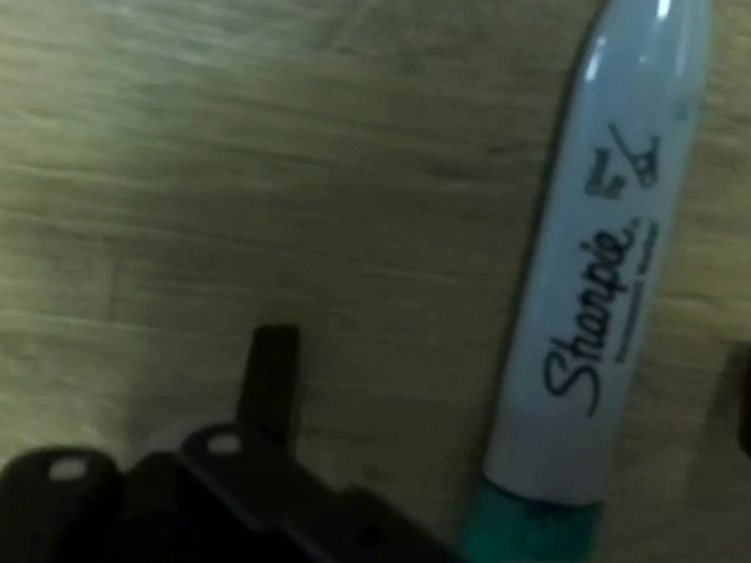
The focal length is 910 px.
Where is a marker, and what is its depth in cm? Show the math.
Pixel: (591, 287)
Endpoints: (530, 263), (657, 293)
Size in the image = sqrt((657 - 530)^2 + (293 - 263)^2) = 130 px
Physical size: about 2.2 cm
Depth = focal length * physical size / size in the image = 910 * 2.2 / 130 = 15.4 cm
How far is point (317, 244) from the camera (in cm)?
16.0
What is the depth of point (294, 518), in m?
0.096
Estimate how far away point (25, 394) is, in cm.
16.5
